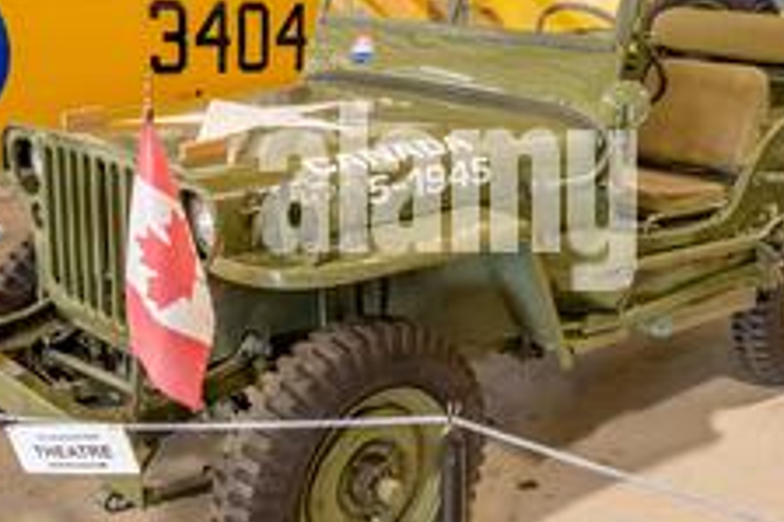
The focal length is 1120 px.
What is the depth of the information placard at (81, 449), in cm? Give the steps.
Opposite edges: (11, 449), (134, 449)
Physical size ≈ 25.7 cm
Apparent size = 134 − 11 = 123 px
Distance = focal length × physical size / apparent size = 1120 × 25.7 / 123 = 234.0 cm
